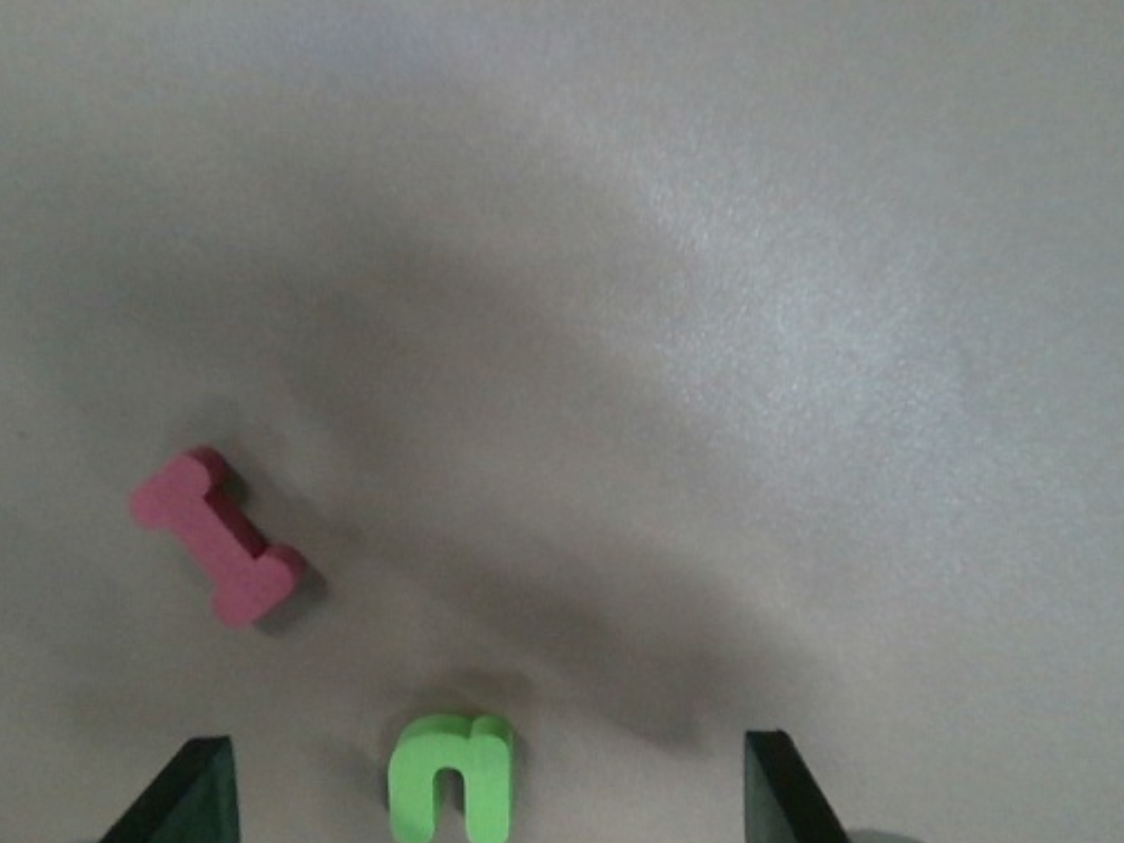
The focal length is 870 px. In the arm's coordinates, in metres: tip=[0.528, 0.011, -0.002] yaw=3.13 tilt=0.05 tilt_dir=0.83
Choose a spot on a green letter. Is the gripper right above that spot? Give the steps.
Green letter: pixel (478, 748)
Spot straight below the gripper: (492, 748)
Offset right in the image ~ -0.003 m
Offset up in the image ~ 0.001 m
Image right, in the arm's axes = (cos(yaw), sin(yaw)) = (cos(3.13), sin(3.13)) = (-1.000, 0.012)
Image up, in the arm's axes = (-sin(yaw), cos(yaw)) = (-0.012, -1.000)
Move = offset right * image right + offset up * image up = -0.003 * (-1.000, 0.012) + 0.001 * (-0.012, -1.000) = (0.003, -0.001) m
Goal = tip + move = (0.528, 0.011) + (0.003, -0.001) = (0.531, 0.010) m
Length of the move = sqrt(0.003**2 + (-0.001)**2) = 0.003 m
Lined up (within 0.02 m)? 0.003 < 0.02, so yes
